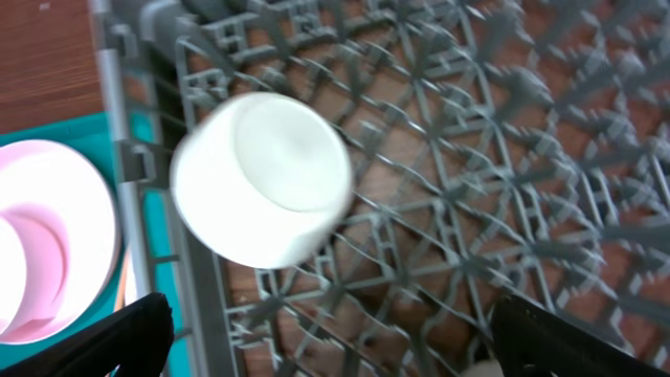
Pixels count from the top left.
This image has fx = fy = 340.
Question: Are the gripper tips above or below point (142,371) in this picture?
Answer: above

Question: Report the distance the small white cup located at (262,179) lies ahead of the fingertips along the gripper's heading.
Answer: 101 mm

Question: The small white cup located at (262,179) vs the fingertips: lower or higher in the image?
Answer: higher

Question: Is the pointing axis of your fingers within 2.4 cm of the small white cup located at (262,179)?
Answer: no

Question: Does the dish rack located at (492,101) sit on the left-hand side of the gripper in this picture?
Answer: no

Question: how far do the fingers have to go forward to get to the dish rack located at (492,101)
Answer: 216 mm

